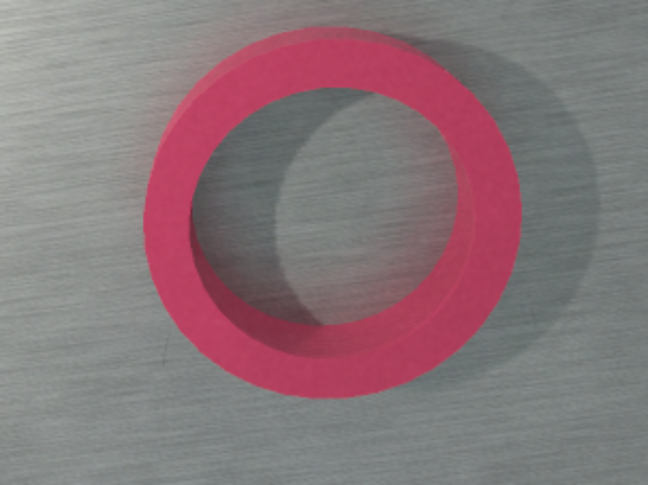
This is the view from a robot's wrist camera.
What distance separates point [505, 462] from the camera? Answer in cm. 35.2
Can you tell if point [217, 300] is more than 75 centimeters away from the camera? Nope.
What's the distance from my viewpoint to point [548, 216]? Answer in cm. 32.8
